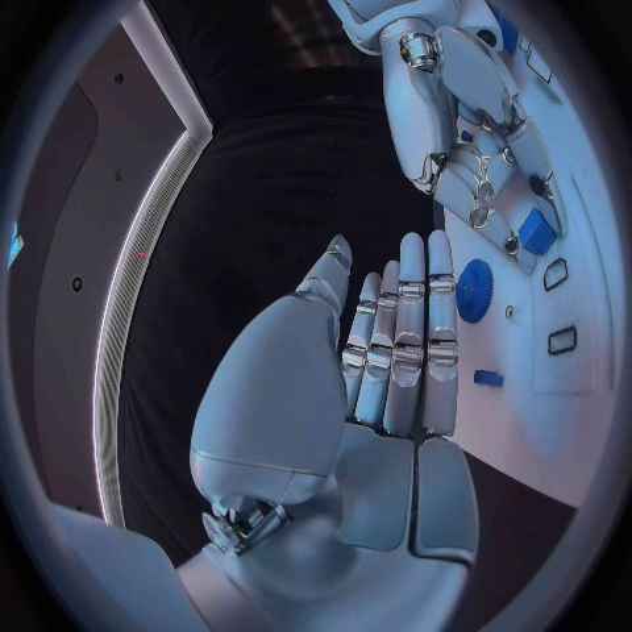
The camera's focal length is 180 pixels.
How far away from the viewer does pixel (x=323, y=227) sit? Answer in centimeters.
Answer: 63.3 cm
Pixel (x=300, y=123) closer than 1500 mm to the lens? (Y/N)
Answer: Y
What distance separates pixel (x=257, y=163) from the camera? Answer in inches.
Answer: 29.1 in
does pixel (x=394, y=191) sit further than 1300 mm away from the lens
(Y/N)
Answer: N
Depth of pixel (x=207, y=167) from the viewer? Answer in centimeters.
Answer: 84.3 cm
